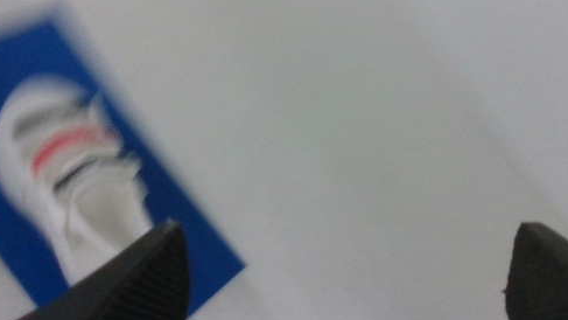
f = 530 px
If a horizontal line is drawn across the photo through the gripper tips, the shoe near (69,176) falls above it.
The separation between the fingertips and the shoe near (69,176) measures 228 millimeters.
